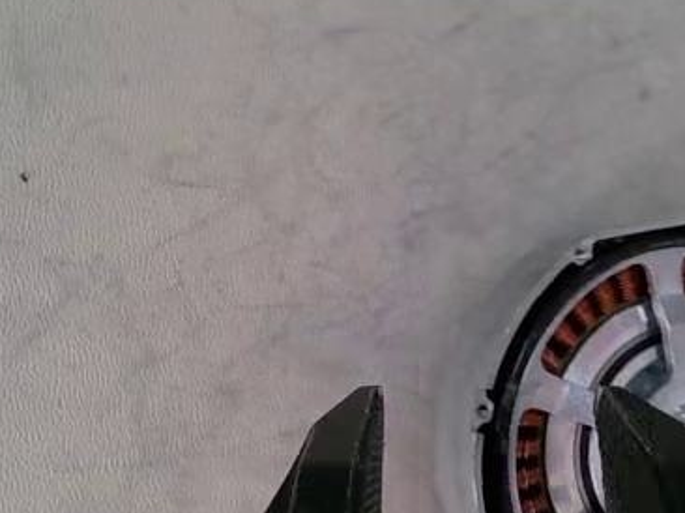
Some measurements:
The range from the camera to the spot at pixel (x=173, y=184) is 6.0 inches.
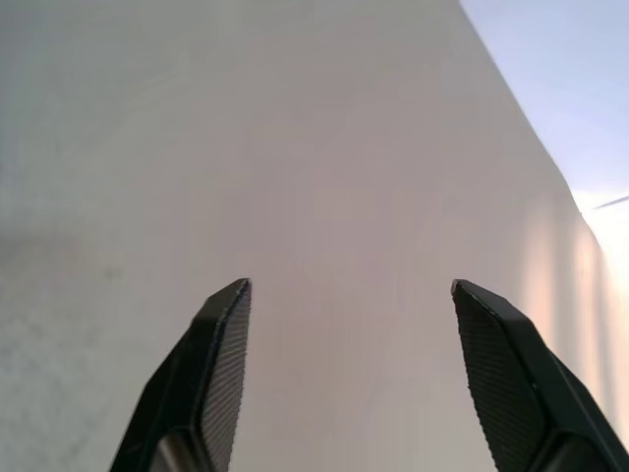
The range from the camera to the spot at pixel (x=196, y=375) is 2.7 inches.
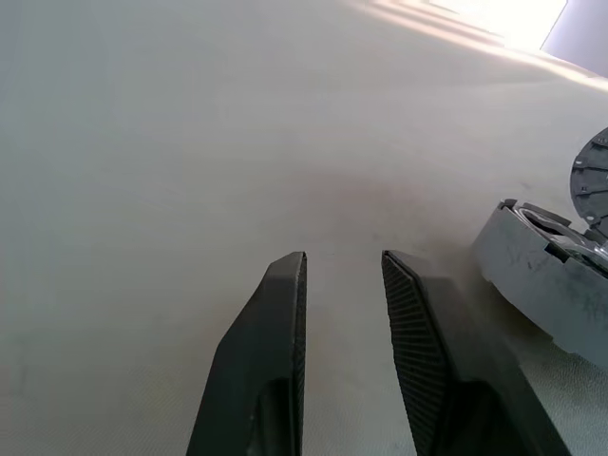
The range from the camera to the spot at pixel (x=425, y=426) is 2.6 inches.
